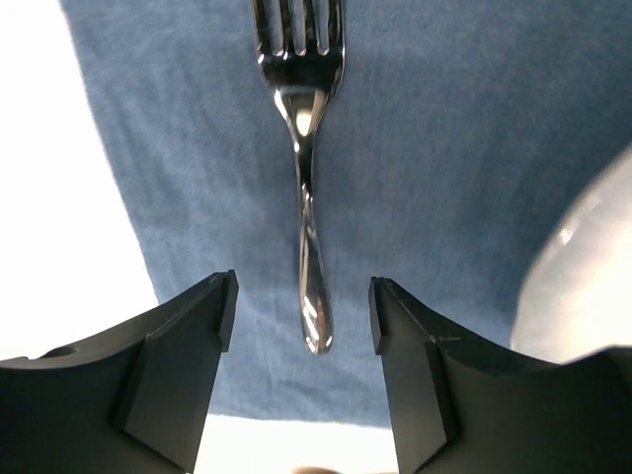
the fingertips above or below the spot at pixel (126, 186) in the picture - below
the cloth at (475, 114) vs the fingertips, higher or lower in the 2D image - higher
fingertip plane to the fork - 1.2 in
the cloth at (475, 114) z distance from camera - 4.8 in
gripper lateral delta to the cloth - right: 2.2 in
